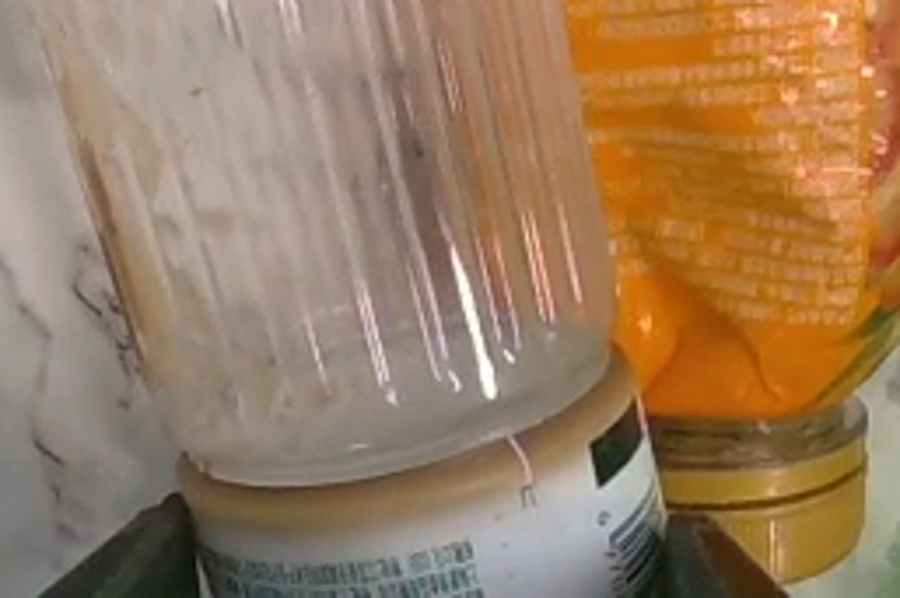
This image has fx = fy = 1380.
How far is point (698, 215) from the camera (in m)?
0.153
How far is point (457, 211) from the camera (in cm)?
12.2
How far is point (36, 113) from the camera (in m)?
0.149
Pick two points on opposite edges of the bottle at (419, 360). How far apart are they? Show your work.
Actual size ≈ 4.5 cm
Edges: (161, 412), (610, 322)
Size in the image = √((610 − 161)² + (412 − 322)²) = 458 px
